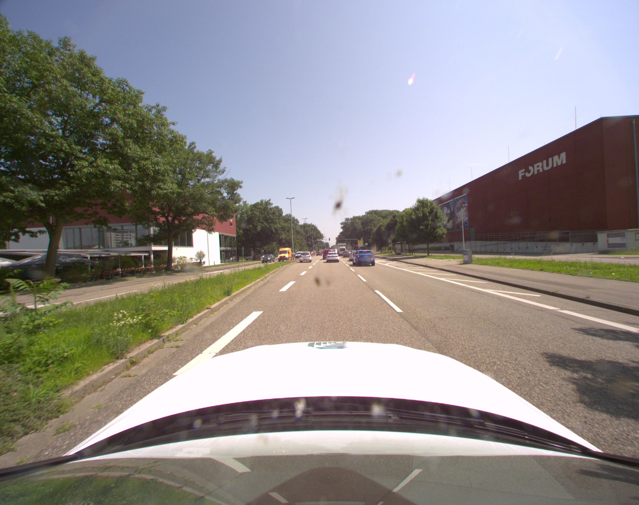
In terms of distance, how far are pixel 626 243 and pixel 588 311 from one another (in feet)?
68.2

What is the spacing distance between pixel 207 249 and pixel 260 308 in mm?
49326

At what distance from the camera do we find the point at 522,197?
30.9m

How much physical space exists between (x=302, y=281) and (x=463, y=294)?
23.2ft

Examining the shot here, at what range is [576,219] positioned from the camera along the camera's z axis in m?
24.4

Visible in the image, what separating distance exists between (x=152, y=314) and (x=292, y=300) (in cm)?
377

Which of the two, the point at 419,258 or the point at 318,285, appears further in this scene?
the point at 419,258

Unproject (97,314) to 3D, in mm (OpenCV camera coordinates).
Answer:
(-4551, 1250, 4800)

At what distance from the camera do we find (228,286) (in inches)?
322

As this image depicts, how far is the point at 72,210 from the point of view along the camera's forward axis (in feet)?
53.5

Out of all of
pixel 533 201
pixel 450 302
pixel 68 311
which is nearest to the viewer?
pixel 68 311

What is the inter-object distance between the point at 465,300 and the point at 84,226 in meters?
47.9

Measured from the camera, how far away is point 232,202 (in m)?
30.4

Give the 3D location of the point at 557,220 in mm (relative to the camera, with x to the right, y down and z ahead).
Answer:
(25783, -3335, 26438)

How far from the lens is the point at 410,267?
62.6 ft

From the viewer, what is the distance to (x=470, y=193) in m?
42.3

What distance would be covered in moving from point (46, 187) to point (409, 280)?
2146cm

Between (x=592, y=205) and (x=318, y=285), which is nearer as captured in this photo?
(x=318, y=285)

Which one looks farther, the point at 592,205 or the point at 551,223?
the point at 551,223

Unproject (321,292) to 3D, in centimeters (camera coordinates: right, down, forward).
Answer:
(-8, 150, 870)

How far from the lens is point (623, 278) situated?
827cm

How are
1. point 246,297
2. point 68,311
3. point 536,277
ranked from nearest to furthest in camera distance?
point 68,311 < point 246,297 < point 536,277

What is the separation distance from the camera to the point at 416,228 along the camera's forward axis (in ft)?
106
